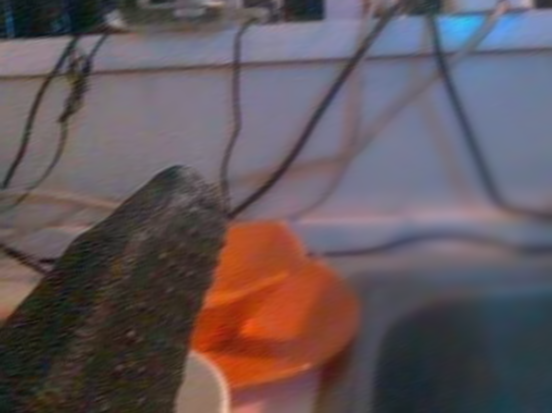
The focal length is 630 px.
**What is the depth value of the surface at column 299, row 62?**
It's roughly 0.584m from the lens.

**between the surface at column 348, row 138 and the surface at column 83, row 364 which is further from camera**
The surface at column 348, row 138, I'd say.

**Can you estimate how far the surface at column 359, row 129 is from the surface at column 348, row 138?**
roughly 0.014m

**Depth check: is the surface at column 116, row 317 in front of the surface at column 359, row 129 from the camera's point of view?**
Yes.

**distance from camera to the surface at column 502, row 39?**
0.537m or so.

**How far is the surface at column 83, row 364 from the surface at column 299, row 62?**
They're about 0.542m apart.

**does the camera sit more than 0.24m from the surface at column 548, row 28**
Yes.

